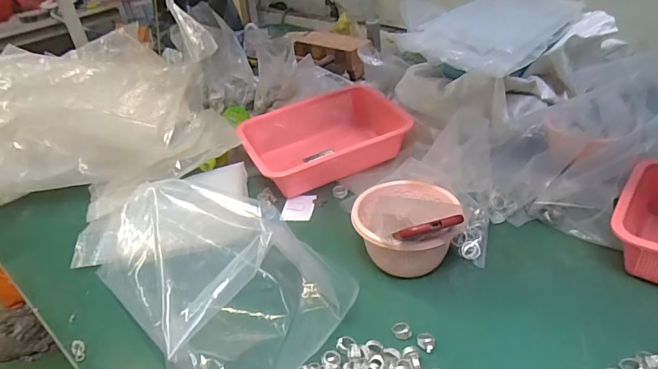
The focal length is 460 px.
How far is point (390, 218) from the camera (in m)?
0.617
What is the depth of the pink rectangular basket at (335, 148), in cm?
94.5
